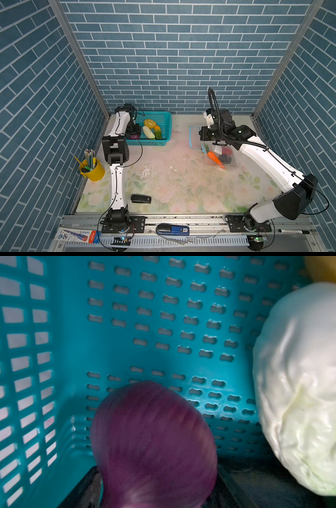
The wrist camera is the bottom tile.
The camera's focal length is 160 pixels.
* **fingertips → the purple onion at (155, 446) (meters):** 0.035
